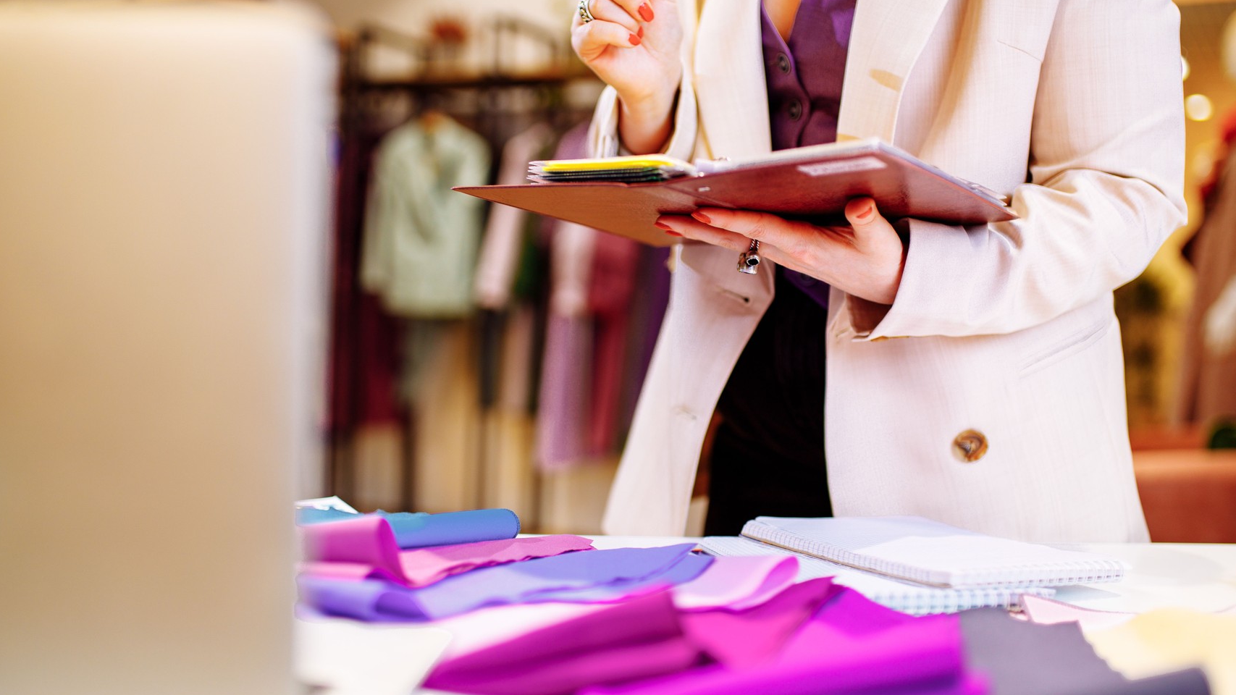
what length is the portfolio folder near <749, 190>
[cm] My estimate is 37.8 cm.
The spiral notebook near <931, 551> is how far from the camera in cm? Roughly 85.1 cm.
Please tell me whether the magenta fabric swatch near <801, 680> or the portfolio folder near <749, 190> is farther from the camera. The farther one is the portfolio folder.
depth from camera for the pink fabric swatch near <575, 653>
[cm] It's about 64.1 cm away.
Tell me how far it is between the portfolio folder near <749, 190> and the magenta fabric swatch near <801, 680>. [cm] My estimate is 39.4 cm.
